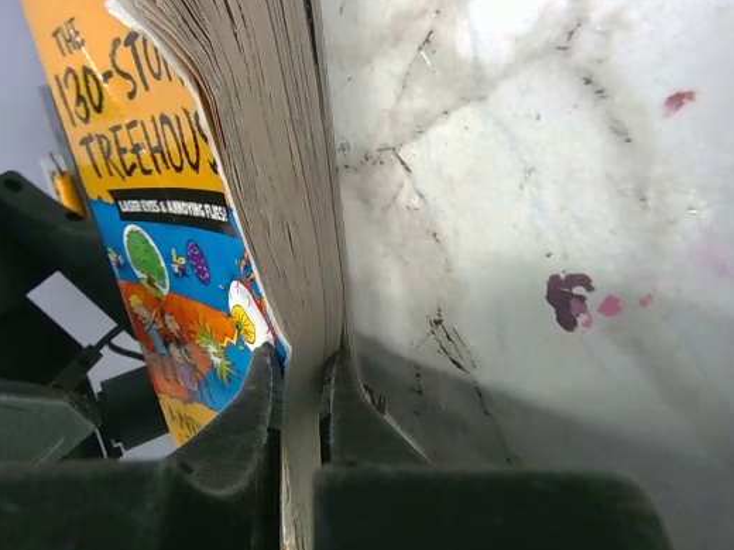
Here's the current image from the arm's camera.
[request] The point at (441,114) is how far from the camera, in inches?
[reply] 3.6
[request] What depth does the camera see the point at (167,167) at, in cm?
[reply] 15.4
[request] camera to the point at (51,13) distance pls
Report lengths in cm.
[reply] 16.4
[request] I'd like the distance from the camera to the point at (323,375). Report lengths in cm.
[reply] 13.5
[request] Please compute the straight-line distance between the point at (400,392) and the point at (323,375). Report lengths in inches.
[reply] 0.7
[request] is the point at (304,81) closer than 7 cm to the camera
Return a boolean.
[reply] false
